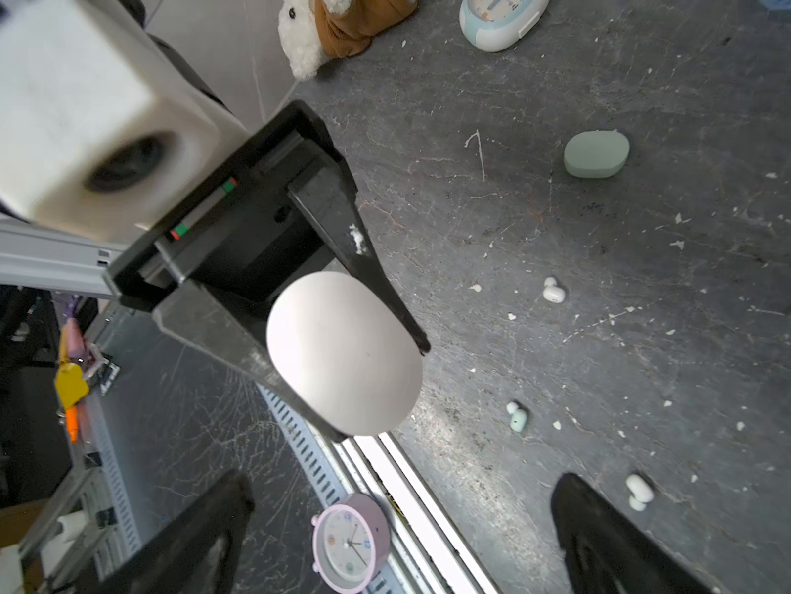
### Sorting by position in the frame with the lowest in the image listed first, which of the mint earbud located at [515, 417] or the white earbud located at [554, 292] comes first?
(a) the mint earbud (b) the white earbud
a

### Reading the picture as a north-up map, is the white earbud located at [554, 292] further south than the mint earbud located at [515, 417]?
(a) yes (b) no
b

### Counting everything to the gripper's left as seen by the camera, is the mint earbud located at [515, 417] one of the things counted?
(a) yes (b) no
b

